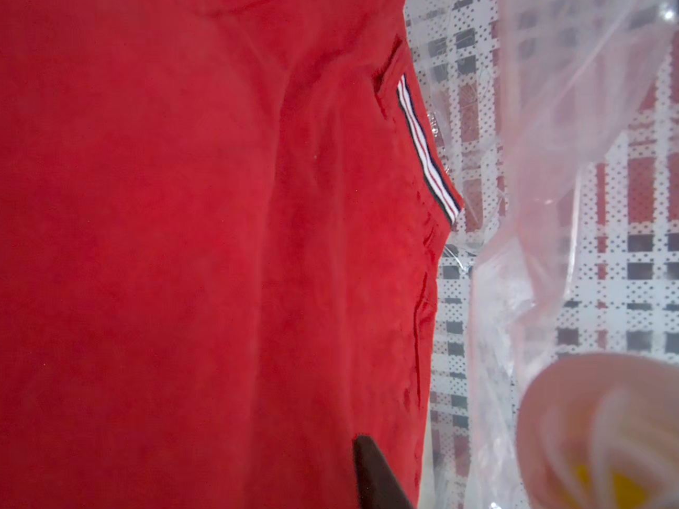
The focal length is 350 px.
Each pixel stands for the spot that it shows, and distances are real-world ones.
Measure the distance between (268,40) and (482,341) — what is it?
19.99 inches

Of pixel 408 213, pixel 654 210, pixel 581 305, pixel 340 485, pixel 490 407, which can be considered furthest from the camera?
pixel 490 407

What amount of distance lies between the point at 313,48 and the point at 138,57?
0.085 metres

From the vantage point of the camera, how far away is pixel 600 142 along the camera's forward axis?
17.50 inches

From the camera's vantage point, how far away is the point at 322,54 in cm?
14.0

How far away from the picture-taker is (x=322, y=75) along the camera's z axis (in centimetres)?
13.3

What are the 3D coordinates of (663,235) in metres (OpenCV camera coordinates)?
(0.357, -0.020, 0.437)

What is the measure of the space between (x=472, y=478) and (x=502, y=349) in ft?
0.665

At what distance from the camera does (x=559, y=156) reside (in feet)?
1.515

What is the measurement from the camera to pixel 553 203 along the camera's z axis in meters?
0.474

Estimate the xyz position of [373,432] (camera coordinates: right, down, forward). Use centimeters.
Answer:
(1.2, 6.4, 13.8)

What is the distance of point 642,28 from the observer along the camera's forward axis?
41.4 cm

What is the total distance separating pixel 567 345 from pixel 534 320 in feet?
0.155

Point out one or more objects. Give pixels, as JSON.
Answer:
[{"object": "red trousers", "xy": [119, 271]}, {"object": "valve cap", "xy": [664, 467]}]

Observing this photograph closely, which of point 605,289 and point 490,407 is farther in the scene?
point 490,407

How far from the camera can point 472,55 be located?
0.477 meters

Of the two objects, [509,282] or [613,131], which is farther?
[509,282]

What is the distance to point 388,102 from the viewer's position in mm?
199
